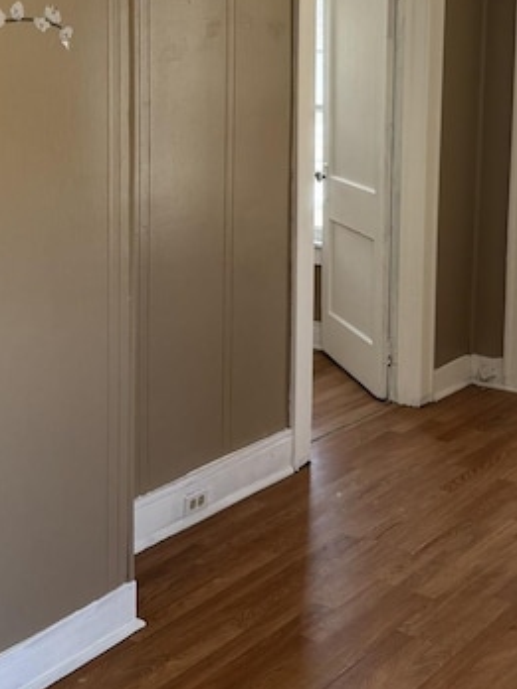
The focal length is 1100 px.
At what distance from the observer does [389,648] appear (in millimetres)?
3120

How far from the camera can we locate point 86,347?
114 inches

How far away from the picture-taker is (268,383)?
4023 mm

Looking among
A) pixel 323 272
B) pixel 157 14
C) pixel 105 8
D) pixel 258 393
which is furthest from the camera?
pixel 323 272

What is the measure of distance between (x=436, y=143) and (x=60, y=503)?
2460mm

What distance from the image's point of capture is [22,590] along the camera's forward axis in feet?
9.49

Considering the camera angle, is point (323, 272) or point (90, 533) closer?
point (90, 533)

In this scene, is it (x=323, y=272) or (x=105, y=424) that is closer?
(x=105, y=424)

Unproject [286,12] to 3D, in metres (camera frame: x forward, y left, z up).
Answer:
(3.68, -0.09, 1.14)

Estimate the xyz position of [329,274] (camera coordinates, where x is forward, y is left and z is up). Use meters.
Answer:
(5.40, -0.35, 0.35)

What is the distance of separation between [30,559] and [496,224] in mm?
2878

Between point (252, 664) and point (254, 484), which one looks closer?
point (252, 664)

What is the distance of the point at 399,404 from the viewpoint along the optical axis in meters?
4.92

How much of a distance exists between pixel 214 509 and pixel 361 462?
2.28 feet

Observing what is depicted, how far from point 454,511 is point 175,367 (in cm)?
111

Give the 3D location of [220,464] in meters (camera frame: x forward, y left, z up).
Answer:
(3.89, 0.12, -0.39)

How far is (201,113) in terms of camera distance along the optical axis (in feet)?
11.4

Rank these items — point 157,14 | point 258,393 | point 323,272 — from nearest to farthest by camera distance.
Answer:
point 157,14
point 258,393
point 323,272

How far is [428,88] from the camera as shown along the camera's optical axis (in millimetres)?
4537

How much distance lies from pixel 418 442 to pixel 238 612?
1.44 meters

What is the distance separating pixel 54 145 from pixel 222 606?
4.70ft

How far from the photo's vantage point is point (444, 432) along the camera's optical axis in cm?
461

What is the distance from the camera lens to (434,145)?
463cm
